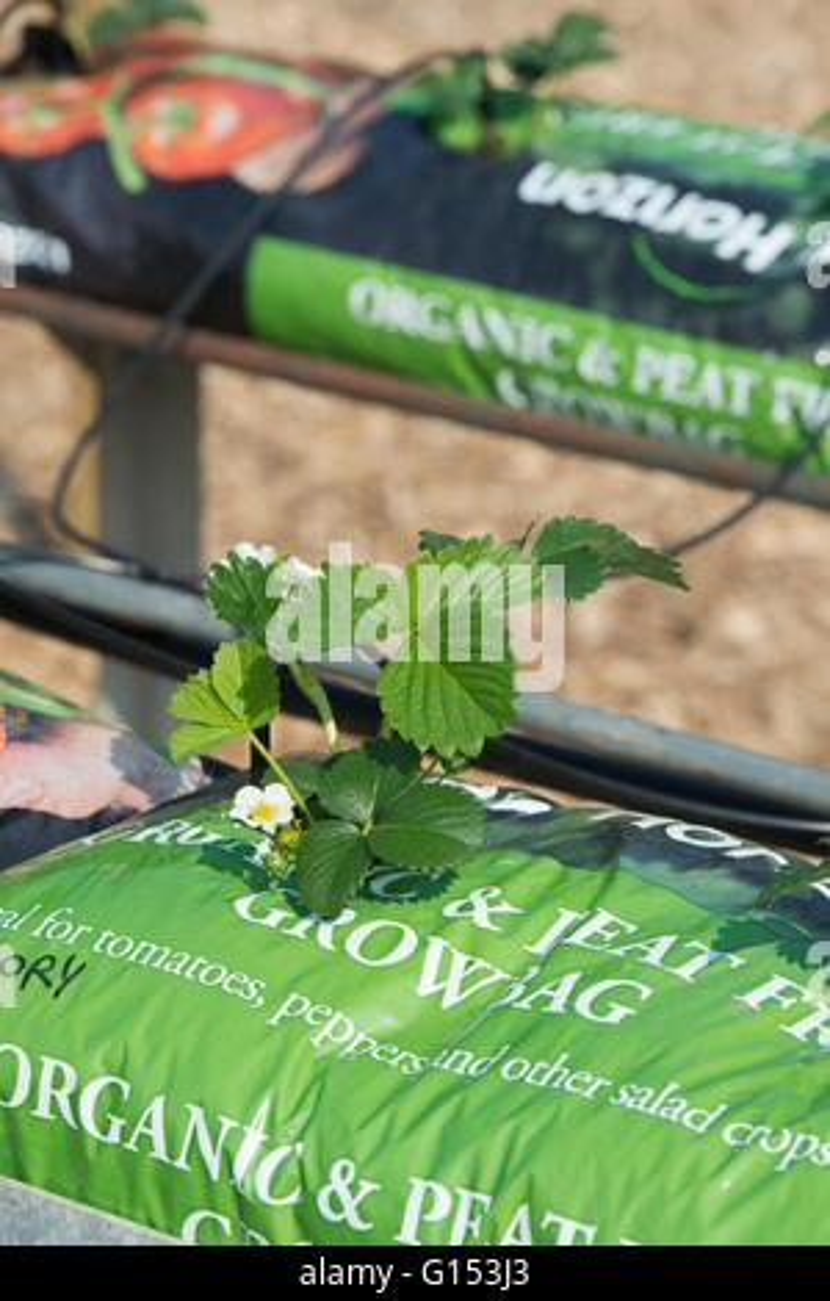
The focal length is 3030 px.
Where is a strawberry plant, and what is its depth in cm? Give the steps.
Location: (416, 690)
Opposite edges: (233, 817), (604, 524)
Apparent size = sqrt((604 - 233)^2 + (817 - 524)^2) = 473 px
Physical size: about 18.7 cm
Depth = focal length * physical size / apparent size = 3030 * 18.7 / 473 = 119.8 cm
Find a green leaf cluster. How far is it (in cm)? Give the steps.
Location: (502, 87)
Opposite edges: (427, 123), (604, 34)
Apparent size = sqrt((604 - 427)^2 + (123 - 34)^2) = 198 px
Physical size: about 12.1 cm
Depth = focal length * physical size / apparent size = 3030 * 12.1 / 198 = 185.2 cm
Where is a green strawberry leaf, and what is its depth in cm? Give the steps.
Location: (604, 555)
Opposite edges: (535, 541), (681, 574)
Apparent size = sqrt((681 - 535)^2 + (574 - 541)^2) = 150 px
Physical size: about 6.0 cm
Depth = focal length * physical size / apparent size = 3030 * 6.0 / 150 = 121.2 cm
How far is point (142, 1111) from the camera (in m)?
1.150
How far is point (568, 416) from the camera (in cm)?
180.3
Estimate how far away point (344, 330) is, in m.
1.843
